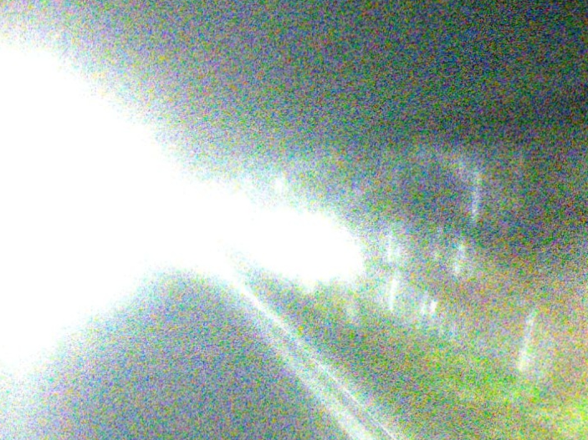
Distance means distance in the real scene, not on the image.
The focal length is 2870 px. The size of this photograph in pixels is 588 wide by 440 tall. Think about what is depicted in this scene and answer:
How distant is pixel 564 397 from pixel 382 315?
11.6 meters

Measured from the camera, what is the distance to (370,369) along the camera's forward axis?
22424mm

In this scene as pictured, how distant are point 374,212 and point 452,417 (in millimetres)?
17401

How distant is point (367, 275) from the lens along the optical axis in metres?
34.8

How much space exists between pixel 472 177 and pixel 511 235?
129 inches

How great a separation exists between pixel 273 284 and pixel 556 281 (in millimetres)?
15508

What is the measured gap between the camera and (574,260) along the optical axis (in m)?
18.1

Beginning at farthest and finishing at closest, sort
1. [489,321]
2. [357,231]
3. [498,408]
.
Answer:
[357,231] > [489,321] > [498,408]

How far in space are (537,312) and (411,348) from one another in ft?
14.4

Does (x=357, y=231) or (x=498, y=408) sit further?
(x=357, y=231)

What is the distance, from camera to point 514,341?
20.5 m

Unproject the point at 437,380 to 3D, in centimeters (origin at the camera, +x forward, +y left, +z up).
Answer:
(2060, -102, -114)

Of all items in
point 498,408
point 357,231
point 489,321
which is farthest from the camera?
point 357,231

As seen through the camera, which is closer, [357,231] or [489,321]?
[489,321]

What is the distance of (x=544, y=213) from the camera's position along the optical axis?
20159 mm

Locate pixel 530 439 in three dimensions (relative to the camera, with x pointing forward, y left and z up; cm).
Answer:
(1573, -129, -119)

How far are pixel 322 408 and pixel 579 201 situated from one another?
2.33 metres

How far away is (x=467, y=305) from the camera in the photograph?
23.7 m

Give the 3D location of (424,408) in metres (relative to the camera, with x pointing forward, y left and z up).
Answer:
(18.19, -0.82, -1.19)

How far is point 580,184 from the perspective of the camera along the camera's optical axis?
18.8 m

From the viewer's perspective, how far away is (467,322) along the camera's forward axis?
23.7 m

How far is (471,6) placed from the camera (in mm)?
61710
